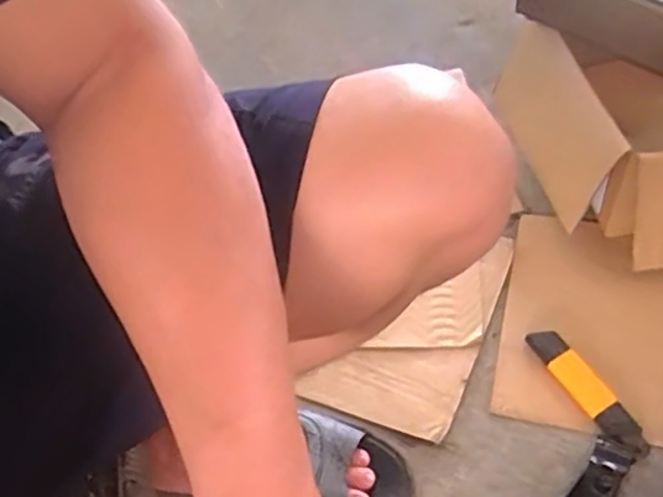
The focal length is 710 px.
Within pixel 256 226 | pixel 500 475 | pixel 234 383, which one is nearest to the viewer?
pixel 234 383

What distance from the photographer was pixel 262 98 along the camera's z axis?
0.41 m

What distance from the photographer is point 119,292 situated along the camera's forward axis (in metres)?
0.34

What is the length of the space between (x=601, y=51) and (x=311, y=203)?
0.58 metres

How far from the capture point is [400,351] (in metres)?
0.74

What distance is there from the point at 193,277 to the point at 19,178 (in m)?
0.20

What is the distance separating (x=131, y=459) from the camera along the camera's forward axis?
496 mm

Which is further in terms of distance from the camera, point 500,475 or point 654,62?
point 654,62

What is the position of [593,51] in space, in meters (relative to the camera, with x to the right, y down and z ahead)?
(0.305, -0.230, 0.815)

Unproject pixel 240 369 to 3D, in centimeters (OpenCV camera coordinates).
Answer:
(-3.9, 5.2, 30.2)

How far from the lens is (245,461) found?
0.954 feet

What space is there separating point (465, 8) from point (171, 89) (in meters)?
0.87

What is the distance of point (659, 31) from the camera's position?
722 mm

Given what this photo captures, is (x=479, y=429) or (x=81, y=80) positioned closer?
(x=81, y=80)

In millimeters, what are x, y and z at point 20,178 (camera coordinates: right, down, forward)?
(-192, -43, 449)

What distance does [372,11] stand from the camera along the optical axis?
46.09 inches

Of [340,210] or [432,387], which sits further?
[432,387]

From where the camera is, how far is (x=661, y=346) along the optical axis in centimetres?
69.2

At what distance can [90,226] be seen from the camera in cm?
34.0

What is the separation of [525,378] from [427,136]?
42.1cm

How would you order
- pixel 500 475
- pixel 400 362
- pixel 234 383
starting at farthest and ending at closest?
pixel 400 362
pixel 500 475
pixel 234 383

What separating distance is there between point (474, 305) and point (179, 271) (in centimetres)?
49.7

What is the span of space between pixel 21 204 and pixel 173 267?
0.18 metres
